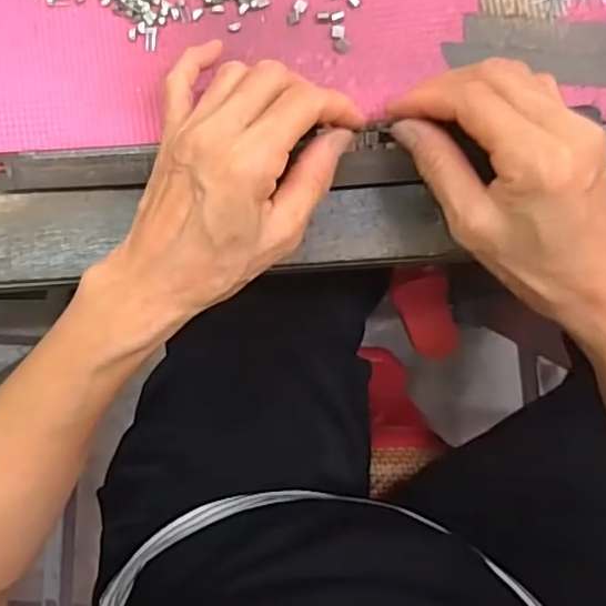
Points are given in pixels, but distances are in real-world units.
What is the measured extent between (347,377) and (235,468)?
12.6cm

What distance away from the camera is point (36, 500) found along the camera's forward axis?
0.298 metres

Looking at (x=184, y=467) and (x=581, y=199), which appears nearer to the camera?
(x=581, y=199)

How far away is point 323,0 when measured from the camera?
1.075ft

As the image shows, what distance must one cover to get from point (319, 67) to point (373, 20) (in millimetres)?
38

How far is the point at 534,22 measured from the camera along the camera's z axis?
0.338 metres

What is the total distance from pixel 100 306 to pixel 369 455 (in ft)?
1.193

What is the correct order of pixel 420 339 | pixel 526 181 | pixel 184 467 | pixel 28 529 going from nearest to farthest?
1. pixel 526 181
2. pixel 28 529
3. pixel 184 467
4. pixel 420 339

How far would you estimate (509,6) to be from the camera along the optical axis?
13.29 inches

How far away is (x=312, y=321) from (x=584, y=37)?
0.263 meters

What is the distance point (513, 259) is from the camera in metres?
0.289

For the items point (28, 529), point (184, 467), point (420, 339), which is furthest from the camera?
point (420, 339)

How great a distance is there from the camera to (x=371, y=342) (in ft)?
3.481

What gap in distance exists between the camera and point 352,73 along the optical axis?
33.2 cm

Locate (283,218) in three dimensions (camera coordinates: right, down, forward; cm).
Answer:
(-1.0, -4.0, 28.2)

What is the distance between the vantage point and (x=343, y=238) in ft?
1.124

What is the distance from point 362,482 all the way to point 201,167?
1.213ft

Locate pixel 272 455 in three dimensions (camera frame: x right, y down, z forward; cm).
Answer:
(-2.7, 11.3, 48.7)

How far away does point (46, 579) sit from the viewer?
0.846 m

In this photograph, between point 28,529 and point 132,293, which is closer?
point 132,293

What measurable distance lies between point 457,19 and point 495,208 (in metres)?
0.122

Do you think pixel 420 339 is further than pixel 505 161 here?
Yes

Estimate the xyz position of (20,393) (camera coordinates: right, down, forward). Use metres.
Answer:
(-0.137, 0.043, 0.287)
